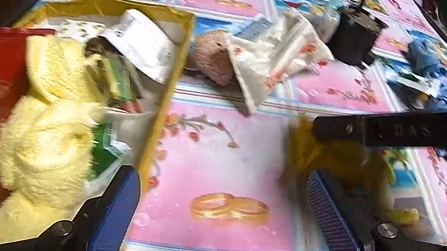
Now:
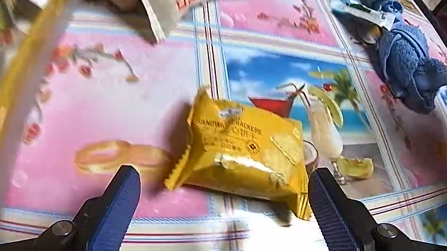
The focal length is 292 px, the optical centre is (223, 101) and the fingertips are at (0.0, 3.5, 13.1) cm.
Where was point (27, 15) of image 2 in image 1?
[149, 88]
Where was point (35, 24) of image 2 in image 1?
[163, 99]
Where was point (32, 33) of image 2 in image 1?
[161, 106]
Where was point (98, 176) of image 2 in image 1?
[209, 220]
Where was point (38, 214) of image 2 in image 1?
[157, 247]
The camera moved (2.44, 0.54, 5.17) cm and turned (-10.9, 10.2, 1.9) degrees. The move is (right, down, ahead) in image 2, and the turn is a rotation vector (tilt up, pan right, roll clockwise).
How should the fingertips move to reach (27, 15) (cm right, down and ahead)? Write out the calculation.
Same point in image 1: (149, 88)
Lens distortion: too large to triangulate
Estimated depth ≈ 16.6 cm
Right of the camera ≈ -13.9 cm
Down from the camera ≈ -6.1 cm
From the fingertips = (right, down, depth) - fingertips = (-13.9, -6.1, 16.6) - (0.0, 3.5, 13.1) = (-13.9, -9.6, 3.5) cm
Would the fingertips close on that exact spot? no
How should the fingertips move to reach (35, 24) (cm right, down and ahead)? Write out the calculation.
Same point in image 1: (163, 99)
Lens distortion: too large to triangulate
Estimated depth ≈ 12.0 cm
Right of the camera ≈ -9.4 cm
Down from the camera ≈ -3.8 cm
From the fingertips = (right, down, depth) - fingertips = (-9.4, -3.8, 12.0) - (0.0, 3.5, 13.1) = (-9.4, -7.3, -1.1) cm
Would the fingertips close on that exact spot? no
